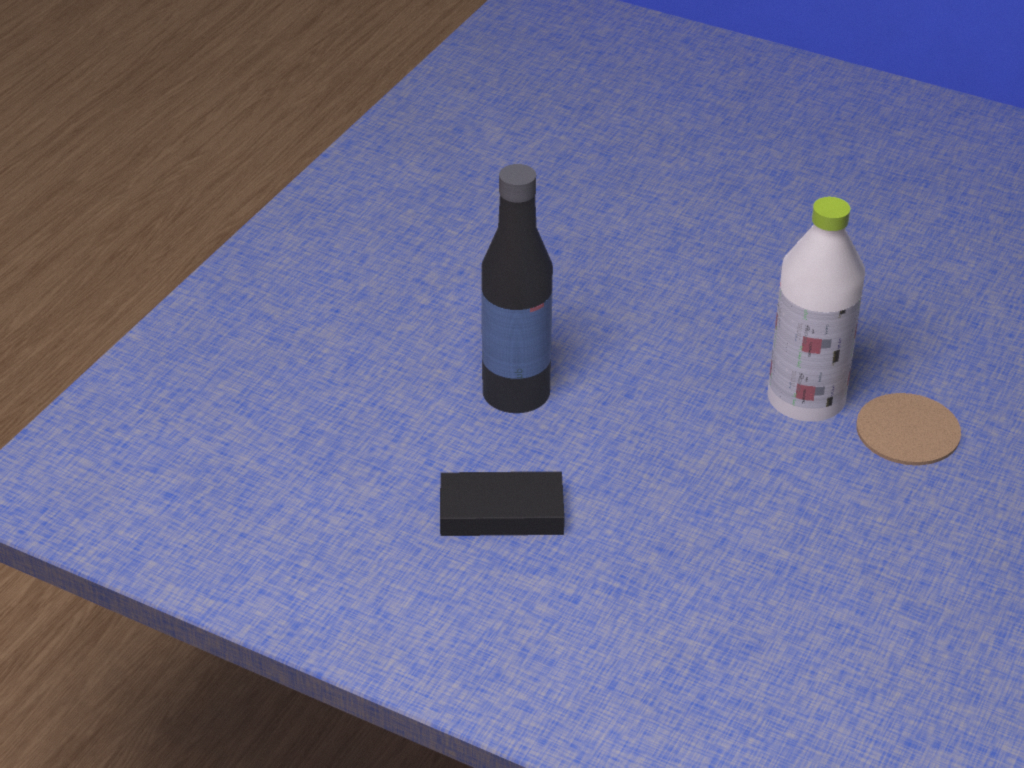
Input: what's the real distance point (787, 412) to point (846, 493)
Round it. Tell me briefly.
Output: roughly 0.1 m
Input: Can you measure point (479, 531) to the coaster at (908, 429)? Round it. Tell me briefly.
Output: Looks like 0.4 m.
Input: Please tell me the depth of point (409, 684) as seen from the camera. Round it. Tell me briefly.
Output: Maybe 1.5 m.
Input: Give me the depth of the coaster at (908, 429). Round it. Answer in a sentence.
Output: It's roughly 1.7 m from the lens.
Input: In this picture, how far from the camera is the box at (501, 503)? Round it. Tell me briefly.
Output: 1.6 m from the camera.
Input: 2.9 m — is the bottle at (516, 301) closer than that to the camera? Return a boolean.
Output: true
